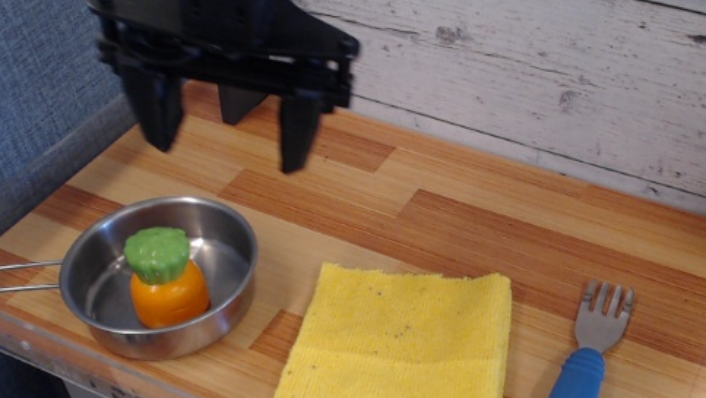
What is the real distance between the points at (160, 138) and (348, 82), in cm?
8.6
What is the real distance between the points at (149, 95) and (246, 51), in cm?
4.9
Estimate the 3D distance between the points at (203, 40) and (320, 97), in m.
0.048
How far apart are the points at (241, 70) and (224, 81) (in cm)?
1.0
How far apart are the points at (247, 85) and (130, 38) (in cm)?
4.7
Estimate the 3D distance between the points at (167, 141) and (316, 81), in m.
0.078
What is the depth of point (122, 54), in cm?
34.0
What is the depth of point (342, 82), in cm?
35.2
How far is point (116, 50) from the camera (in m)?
0.348
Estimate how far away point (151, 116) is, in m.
0.363
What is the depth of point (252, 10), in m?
0.318
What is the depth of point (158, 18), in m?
0.333
